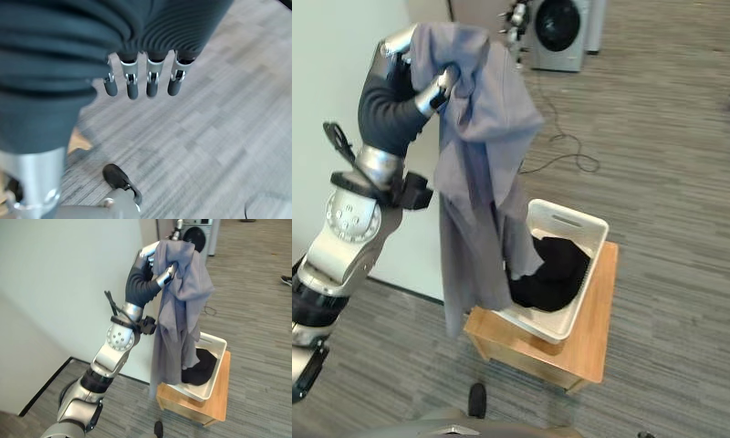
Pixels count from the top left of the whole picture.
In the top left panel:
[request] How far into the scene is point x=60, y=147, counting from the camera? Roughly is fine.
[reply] Looks like 7 centimeters.
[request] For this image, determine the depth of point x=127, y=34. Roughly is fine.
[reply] 7 centimeters.
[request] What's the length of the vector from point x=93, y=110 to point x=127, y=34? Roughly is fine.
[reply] Estimated: 61 centimeters.
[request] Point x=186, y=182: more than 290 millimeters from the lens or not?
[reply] yes
